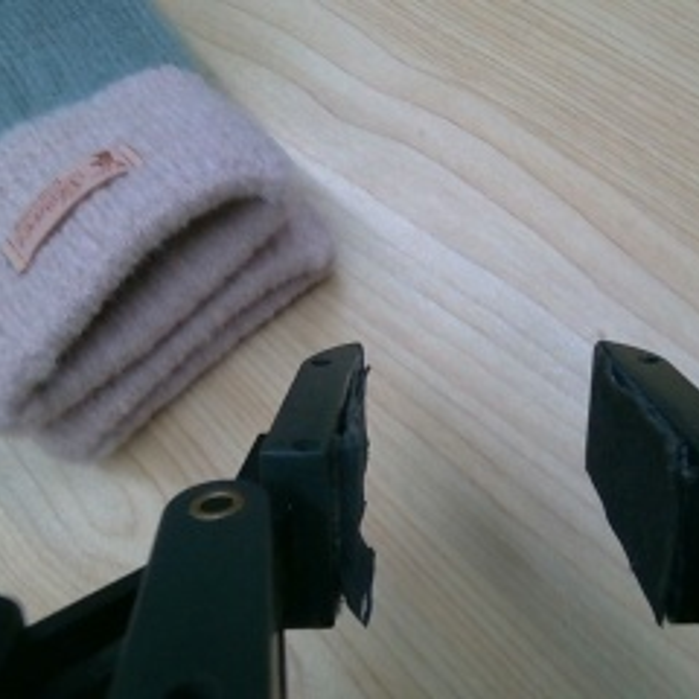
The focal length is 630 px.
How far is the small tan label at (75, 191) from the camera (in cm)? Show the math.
True size ≈ 3.1 cm
Opposite edges: (7, 255), (124, 146)
Size in pixels = √((124 − 7)² + (255 − 146)²) = 160 px
Depth = focal length × true size ÷ size in pixels = 630 × 3.1 ÷ 160 = 12.2 cm
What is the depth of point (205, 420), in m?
0.15
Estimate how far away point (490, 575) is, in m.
0.14
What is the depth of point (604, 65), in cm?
19.0
